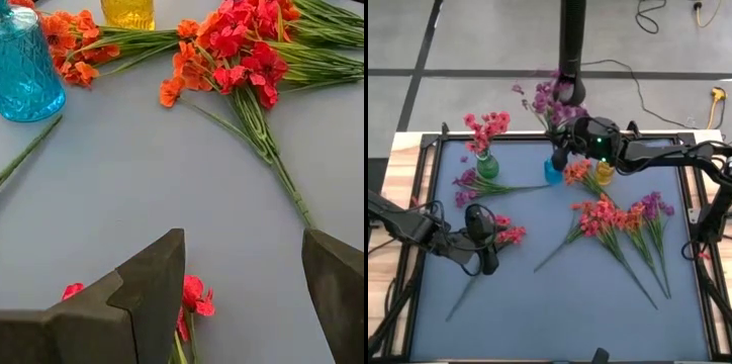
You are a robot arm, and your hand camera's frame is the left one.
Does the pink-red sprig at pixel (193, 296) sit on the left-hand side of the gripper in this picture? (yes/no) Yes
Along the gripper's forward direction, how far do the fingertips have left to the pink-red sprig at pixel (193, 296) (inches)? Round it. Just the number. 3
